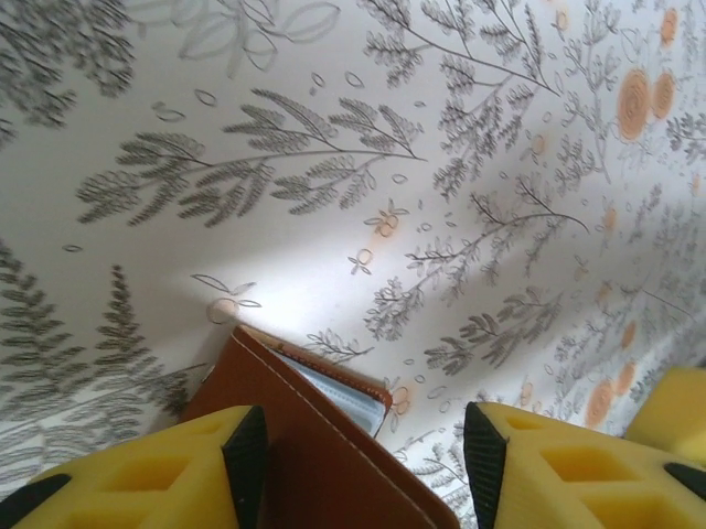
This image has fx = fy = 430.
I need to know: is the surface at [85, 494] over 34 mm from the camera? Yes.
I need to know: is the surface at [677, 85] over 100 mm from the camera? Yes.
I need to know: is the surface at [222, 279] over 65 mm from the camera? Yes.
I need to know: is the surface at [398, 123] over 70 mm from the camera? Yes.
